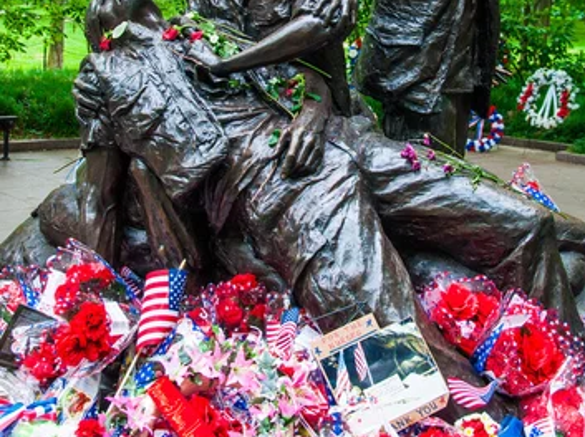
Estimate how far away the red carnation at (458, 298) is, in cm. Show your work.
Opposite edges: (460, 282), (460, 319)
True span ≈ 12.2 cm
Span in the image = 319 - 282 = 37 px
Focal length ≈ 940 px
Distance from the camera = focal length · true span / span in the image = 940 · 12.2 / 37 = 309.9 cm
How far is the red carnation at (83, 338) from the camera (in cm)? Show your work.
Opposite edges: (88, 301), (88, 361)
True span ≈ 18.2 cm
Span in the image = 361 - 301 = 60 px
Distance from the camera = focal length · true span / span in the image = 940 · 18.2 / 60 = 285.1 cm
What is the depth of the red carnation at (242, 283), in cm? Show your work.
Opposite edges: (230, 282), (258, 282)
True span ≈ 9.4 cm
Span in the image = 258 - 230 = 28 px
Distance from the camera = focal length · true span / span in the image = 940 · 9.4 / 28 = 315.6 cm
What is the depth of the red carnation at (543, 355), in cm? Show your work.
Opposite edges: (534, 325), (534, 385)
True span ≈ 18.5 cm
Span in the image = 385 - 325 = 60 px
Distance from the camera = focal length · true span / span in the image = 940 · 18.5 / 60 = 289.8 cm
